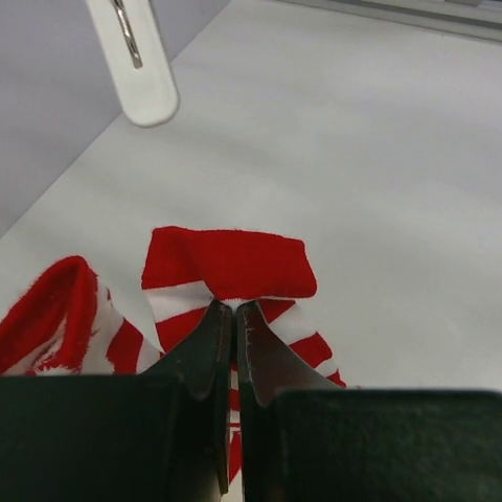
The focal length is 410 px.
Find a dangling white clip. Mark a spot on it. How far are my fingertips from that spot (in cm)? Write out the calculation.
Where the fingertips would meet: pixel (234, 304), depth ≈ 14.9 cm
Dangling white clip: pixel (126, 25), depth ≈ 8.9 cm
Ahead = object depth − fingertip depth = 8.9 − 14.9 = -6.0 cm
Right of the fingertips ≈ -2.4 cm
Down from the fingertips ≈ -6.9 cm
Straight-line distance = √(ahead² + right² + down²) = √((-6.0)² + (-2.4)² + (-6.9)²) = 9.5 cm
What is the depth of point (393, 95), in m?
0.508
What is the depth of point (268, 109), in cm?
56.1
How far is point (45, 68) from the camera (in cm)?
53.7
